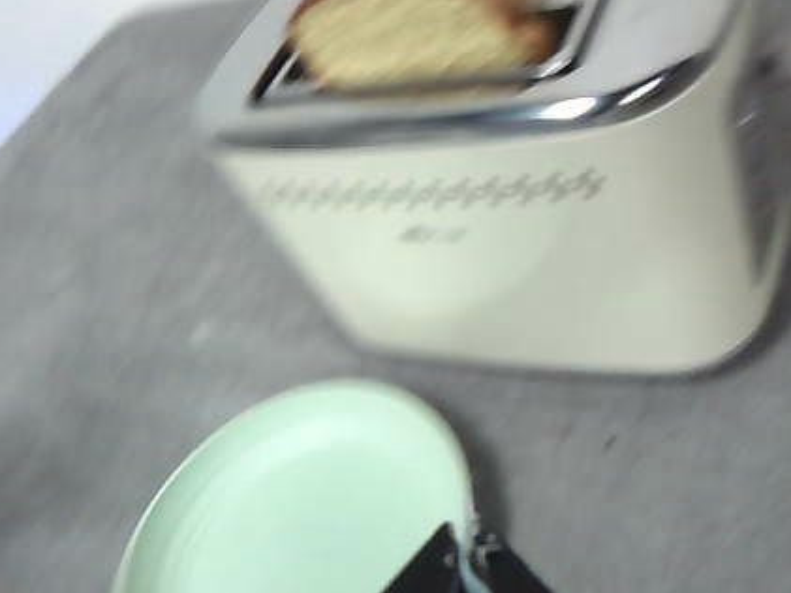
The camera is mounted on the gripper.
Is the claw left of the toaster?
Yes

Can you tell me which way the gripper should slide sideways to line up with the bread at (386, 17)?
Left

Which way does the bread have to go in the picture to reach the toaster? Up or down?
Down

